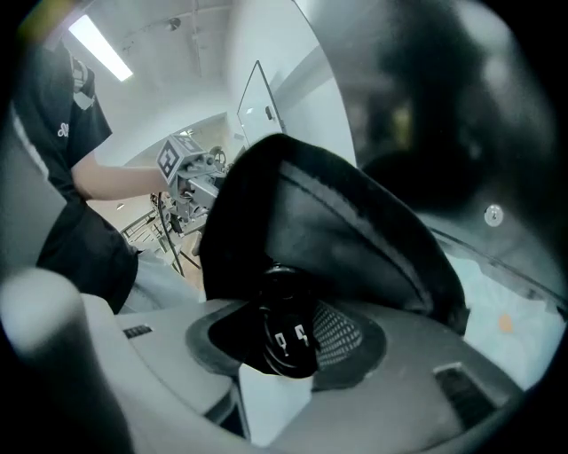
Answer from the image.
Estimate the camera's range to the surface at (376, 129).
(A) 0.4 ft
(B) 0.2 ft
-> A
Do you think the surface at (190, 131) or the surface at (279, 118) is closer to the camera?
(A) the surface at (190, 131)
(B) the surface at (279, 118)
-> B
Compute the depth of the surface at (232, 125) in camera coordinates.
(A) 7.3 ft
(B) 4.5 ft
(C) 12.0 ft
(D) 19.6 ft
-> A
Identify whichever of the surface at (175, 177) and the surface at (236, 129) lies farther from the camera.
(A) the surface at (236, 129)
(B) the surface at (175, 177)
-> A
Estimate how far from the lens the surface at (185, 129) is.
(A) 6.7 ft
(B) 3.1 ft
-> A
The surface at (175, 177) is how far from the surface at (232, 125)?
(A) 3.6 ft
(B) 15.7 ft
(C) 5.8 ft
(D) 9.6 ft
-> D
